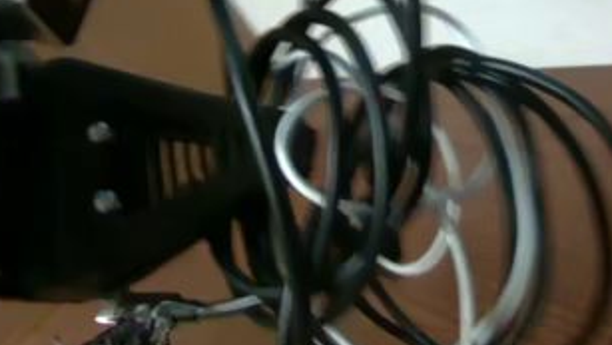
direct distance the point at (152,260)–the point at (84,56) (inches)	32.8
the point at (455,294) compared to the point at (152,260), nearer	point at (152,260)
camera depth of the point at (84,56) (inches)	38.1
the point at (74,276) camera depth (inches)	7.4
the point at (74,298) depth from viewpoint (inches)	8.1
